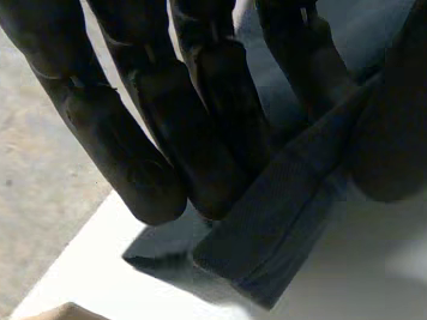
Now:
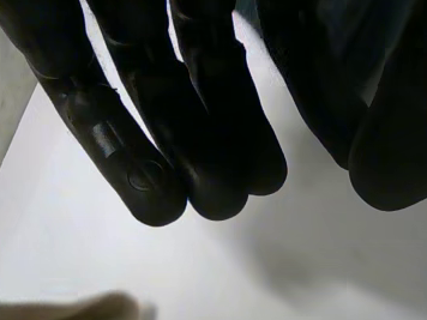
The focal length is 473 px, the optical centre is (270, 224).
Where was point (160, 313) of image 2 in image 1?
out of view
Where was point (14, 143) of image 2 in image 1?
[103, 211]
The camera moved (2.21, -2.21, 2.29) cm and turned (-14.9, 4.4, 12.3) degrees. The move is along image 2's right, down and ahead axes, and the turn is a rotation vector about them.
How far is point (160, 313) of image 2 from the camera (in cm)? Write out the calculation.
In image 1: out of view, so can't triangulate
Estimated depth ≈ 22.0 cm
